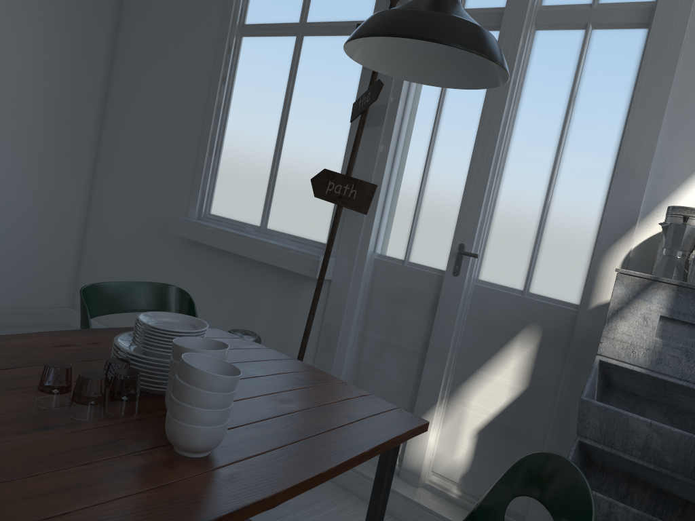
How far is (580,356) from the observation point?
2.78 m

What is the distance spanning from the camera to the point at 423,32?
203 cm

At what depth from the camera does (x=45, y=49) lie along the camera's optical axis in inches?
191

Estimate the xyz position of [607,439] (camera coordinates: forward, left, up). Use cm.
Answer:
(209, -90, -58)

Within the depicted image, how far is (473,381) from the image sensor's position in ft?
10.4

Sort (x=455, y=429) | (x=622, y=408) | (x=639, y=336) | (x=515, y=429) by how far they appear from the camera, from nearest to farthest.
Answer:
(x=639, y=336)
(x=622, y=408)
(x=515, y=429)
(x=455, y=429)

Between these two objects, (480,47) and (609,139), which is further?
(609,139)

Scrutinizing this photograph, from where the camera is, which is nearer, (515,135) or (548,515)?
(548,515)

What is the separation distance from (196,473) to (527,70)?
2618 mm

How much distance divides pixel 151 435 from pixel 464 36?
159 centimetres

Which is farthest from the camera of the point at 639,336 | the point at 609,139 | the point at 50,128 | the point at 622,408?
the point at 50,128

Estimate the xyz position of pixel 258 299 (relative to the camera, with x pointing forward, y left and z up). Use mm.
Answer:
(4065, 598, -190)

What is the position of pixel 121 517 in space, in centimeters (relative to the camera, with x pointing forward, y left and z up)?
(106, 40, -44)

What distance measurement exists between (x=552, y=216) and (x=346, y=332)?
1.37 meters

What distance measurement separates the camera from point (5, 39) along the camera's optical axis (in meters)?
4.60

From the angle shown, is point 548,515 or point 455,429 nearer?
point 548,515

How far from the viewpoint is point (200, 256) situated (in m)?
4.45

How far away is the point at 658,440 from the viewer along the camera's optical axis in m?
1.96

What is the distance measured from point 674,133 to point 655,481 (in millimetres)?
1452

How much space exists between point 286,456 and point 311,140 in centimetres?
280

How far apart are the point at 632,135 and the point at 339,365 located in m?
2.01

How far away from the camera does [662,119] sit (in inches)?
103

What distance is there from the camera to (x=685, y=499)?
2.16 metres
